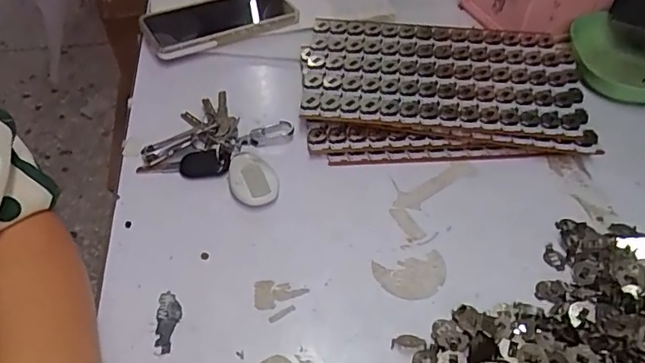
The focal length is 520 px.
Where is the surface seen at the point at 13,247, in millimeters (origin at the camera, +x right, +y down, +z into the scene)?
(-181, 39, 306)

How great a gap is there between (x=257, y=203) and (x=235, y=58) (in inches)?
8.44

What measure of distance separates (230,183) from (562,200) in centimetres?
27.4

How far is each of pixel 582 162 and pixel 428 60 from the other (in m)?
0.17

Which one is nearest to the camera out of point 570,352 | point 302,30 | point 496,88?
point 570,352

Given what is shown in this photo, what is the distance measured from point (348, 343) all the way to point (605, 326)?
164mm

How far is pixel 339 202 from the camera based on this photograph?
43.6 centimetres

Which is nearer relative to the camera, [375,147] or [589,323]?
[589,323]

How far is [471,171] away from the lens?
1.488ft

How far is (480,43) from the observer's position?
1.738ft

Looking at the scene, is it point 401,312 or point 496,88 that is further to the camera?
point 496,88

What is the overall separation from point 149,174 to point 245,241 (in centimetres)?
11.5

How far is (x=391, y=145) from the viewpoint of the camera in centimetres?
46.4

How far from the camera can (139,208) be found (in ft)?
1.37

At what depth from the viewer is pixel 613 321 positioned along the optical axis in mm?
331

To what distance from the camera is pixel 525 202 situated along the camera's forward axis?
42.5cm

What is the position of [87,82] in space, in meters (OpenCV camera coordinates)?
(-0.780, -0.329, 1.729)

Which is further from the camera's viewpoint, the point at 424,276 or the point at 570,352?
the point at 424,276

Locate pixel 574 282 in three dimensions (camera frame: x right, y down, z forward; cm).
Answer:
(18.0, 7.2, 37.1)

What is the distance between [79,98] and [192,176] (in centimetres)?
148.9

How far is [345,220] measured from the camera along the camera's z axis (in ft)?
1.37

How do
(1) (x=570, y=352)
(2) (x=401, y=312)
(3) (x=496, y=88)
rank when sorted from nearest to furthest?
(1) (x=570, y=352)
(2) (x=401, y=312)
(3) (x=496, y=88)

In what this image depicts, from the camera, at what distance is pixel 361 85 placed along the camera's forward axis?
496 millimetres
